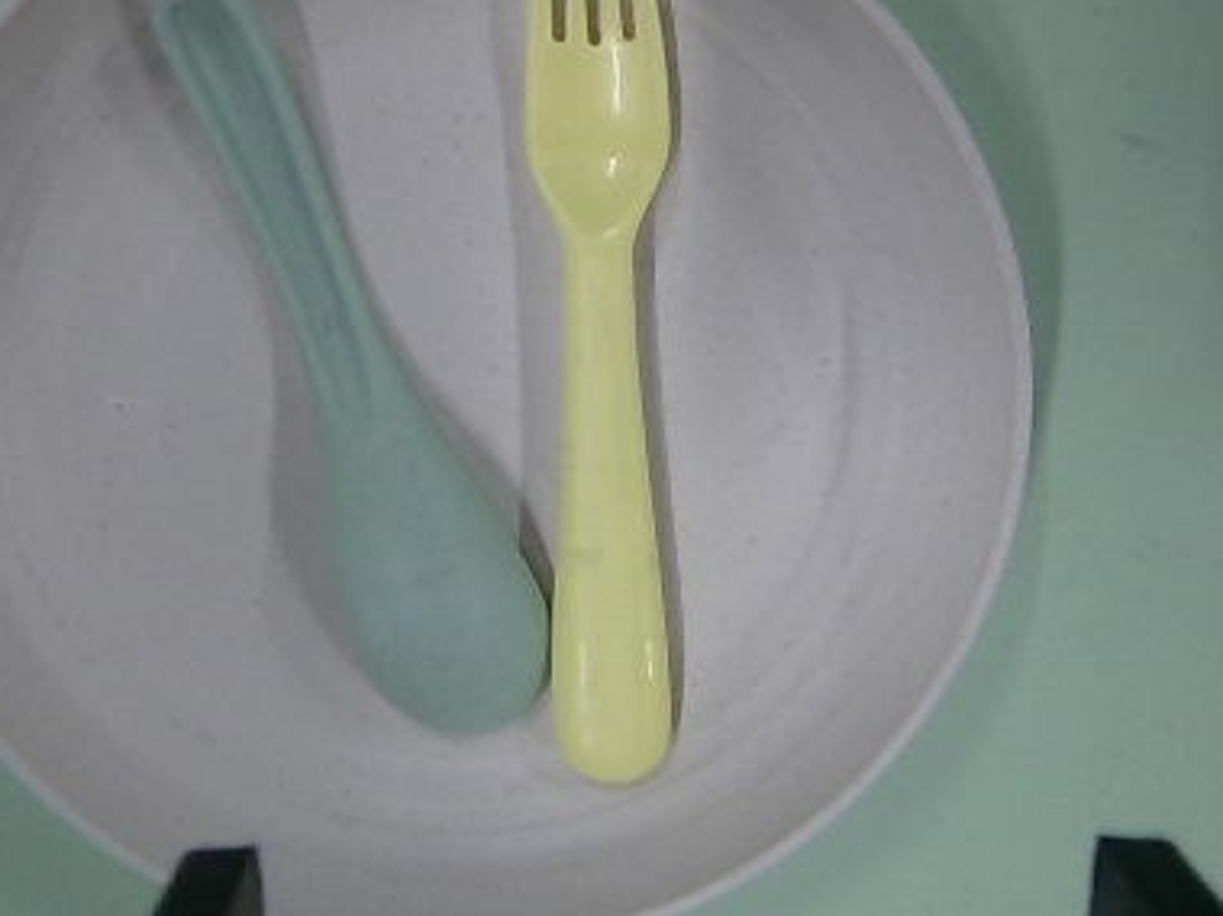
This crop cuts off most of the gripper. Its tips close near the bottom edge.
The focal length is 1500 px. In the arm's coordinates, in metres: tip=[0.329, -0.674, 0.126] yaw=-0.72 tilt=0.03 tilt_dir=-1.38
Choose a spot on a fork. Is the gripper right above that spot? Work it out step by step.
Fork: at (608, 417)
Going straight down, the gripper lands at: (617, 599)
Error right in the image ≈ -0.001 m
Error up in the image ≈ 0.034 m
Image right, in the arm's axes = (cos(yaw), sin(yaw)) = (cos(-0.72), sin(-0.72)) = (0.752, -0.659)
Image up, in the arm's axes = (-sin(yaw), cos(yaw)) = (0.659, 0.752)
Move = error right × image right + error up × image up = -0.001 × (0.752, -0.659) + 0.034 × (0.659, 0.752) = (0.022, 0.026) m
Target = tip + move = (0.329, -0.674) + (0.022, 0.026) = (0.351, -0.648) m
Length of the move = √(0.022² + 0.026²) = 0.034 m
Lined up (within 0.02 m)? 0.034 ≥ 0.02, so no
